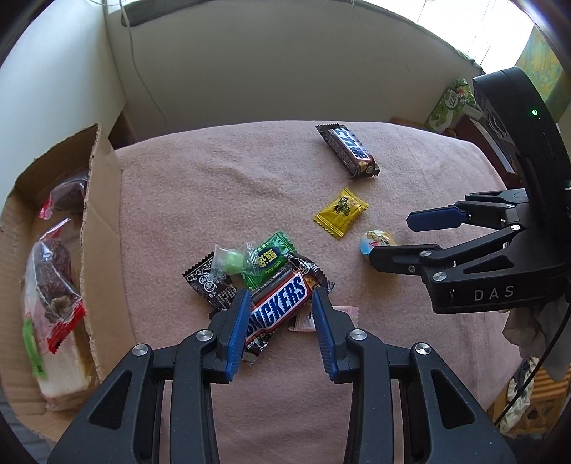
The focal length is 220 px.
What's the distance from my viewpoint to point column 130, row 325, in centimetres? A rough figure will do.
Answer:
13 centimetres
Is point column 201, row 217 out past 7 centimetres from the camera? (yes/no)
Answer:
Yes
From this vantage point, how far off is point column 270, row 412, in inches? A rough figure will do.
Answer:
5 inches
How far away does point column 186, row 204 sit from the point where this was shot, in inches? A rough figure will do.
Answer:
7 inches
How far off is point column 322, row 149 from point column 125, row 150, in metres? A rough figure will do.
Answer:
0.23 metres
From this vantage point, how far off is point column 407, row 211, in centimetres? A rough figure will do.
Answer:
20 centimetres
